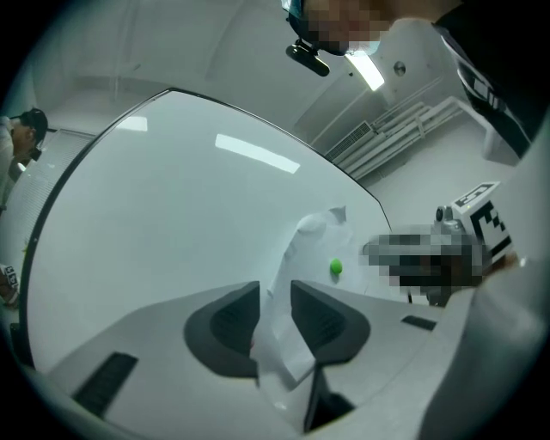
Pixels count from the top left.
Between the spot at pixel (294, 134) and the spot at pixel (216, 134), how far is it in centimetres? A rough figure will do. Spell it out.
two hundred eleven centimetres
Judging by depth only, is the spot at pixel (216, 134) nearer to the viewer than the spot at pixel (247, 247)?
nope
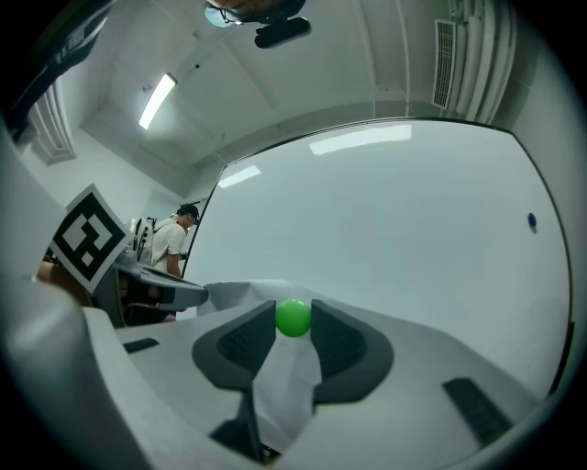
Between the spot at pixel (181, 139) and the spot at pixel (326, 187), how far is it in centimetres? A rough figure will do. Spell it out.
three hundred fifty-six centimetres
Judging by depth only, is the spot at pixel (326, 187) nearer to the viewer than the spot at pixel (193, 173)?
yep
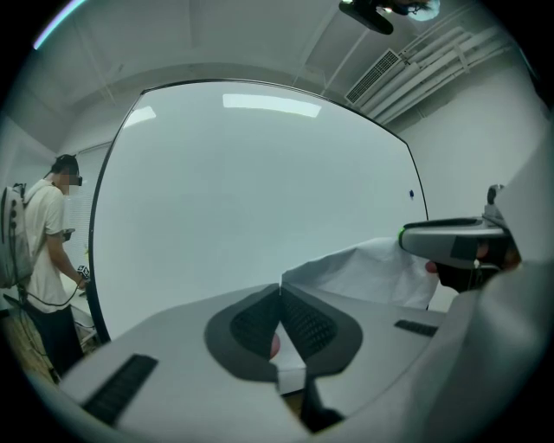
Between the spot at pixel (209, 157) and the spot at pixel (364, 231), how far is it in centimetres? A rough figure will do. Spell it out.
thirty-eight centimetres
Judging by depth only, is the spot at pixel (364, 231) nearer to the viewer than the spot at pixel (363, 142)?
yep
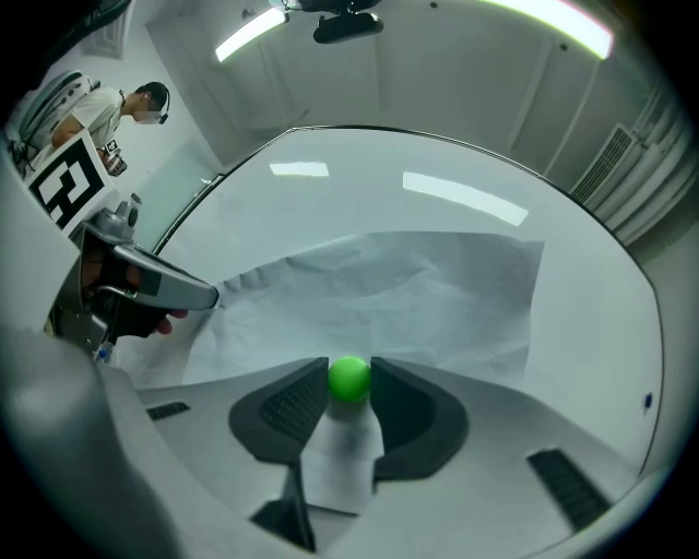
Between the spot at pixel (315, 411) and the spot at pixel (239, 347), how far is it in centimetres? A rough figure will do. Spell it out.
eight centimetres
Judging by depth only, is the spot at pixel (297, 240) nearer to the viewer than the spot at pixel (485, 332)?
nope
